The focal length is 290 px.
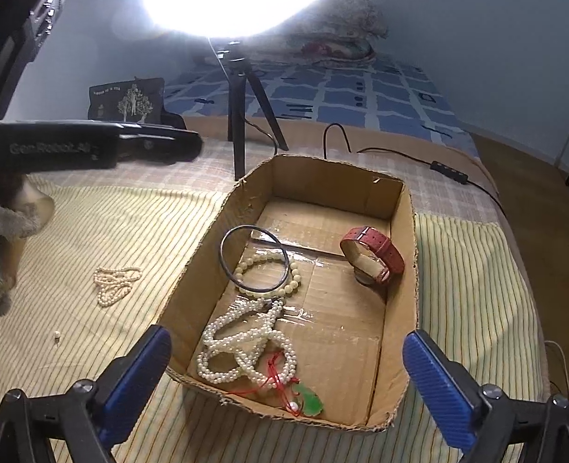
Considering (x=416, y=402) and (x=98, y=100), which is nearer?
(x=416, y=402)

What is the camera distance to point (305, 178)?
342mm

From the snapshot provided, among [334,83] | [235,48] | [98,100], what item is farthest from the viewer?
[334,83]

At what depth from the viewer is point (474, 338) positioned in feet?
0.732

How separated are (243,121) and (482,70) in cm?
156.4

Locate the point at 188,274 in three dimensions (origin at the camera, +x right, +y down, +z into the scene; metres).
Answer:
(-0.076, 0.034, 0.218)

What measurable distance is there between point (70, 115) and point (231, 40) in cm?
55.5

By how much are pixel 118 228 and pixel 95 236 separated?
0.040m

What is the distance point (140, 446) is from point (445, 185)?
1.681 feet

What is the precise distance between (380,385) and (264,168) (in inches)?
9.98

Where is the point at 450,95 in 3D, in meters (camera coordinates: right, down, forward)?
(0.945, -0.789, 1.305)

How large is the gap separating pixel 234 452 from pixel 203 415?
3.9cm

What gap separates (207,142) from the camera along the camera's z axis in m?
0.501

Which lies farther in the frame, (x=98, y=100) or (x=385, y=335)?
(x=98, y=100)

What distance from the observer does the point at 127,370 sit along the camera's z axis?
0.243 ft

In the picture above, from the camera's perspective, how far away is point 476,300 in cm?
25.2

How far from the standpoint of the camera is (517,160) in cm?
121.3

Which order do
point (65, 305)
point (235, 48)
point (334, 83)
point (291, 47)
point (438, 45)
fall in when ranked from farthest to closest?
point (438, 45), point (291, 47), point (334, 83), point (235, 48), point (65, 305)

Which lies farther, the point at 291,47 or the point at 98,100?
the point at 291,47

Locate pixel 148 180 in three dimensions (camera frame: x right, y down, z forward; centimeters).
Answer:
(-21.8, -8.4, 41.8)

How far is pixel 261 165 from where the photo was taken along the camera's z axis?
31.9cm

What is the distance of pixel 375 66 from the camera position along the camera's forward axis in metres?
1.061

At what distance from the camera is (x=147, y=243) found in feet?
1.059
